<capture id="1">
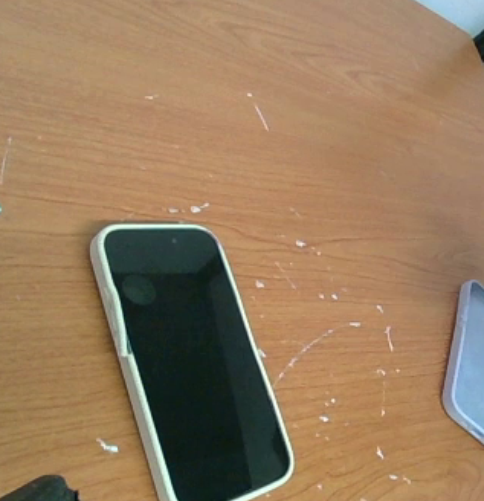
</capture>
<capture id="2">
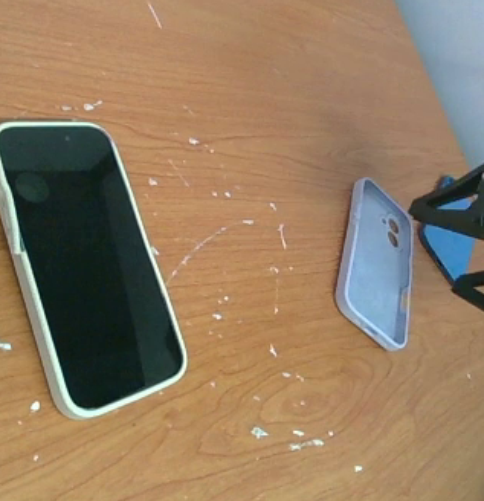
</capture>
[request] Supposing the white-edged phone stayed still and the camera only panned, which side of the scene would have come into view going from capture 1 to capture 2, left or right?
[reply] right
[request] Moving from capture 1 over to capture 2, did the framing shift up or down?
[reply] down
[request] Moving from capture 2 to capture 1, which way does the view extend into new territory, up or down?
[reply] up
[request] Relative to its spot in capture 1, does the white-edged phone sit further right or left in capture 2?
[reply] left
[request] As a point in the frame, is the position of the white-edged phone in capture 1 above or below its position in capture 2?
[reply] below
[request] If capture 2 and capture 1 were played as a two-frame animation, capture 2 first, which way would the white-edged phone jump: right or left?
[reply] right
